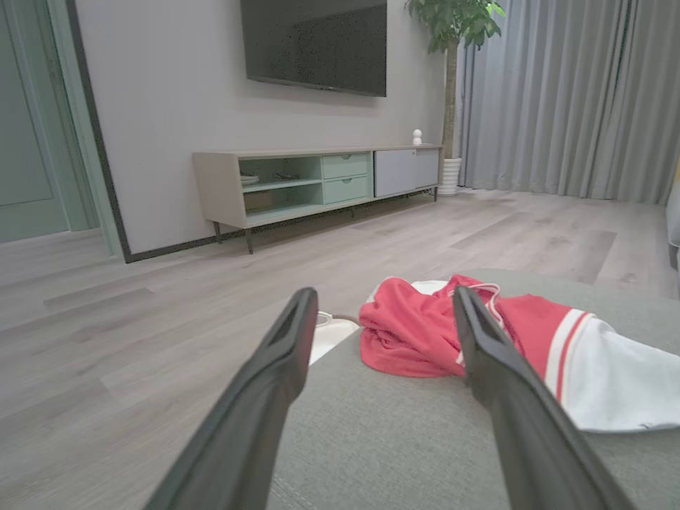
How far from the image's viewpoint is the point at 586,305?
1.276ft

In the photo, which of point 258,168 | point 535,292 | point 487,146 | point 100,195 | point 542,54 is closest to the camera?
point 535,292

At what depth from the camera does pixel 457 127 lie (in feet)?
12.58

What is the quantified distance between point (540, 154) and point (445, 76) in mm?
1228

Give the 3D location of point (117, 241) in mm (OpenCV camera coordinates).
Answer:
(-1070, -61, 1804)

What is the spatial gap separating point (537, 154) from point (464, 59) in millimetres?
1294

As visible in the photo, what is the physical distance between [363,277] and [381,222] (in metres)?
0.99

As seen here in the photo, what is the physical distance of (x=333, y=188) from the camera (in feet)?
7.13

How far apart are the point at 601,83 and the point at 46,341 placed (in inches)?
160.69

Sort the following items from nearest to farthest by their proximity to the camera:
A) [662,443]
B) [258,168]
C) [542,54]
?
[662,443] → [258,168] → [542,54]

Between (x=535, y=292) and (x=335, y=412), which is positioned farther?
(x=535, y=292)

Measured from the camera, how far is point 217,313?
1242mm

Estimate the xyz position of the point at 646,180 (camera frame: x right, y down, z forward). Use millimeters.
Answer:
(2718, -678, 2749)

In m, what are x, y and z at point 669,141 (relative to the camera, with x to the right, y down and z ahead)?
(2.786, -0.981, 2.583)

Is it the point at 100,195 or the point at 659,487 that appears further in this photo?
the point at 100,195

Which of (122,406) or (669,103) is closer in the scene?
(122,406)

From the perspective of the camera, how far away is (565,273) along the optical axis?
1397mm

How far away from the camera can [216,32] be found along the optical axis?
6.062 feet

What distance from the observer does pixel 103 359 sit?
1010 mm

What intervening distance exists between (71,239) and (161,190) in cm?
95.2

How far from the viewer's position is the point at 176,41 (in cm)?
173.5

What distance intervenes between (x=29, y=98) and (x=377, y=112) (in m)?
2.22

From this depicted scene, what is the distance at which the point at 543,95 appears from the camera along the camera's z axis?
3185 mm
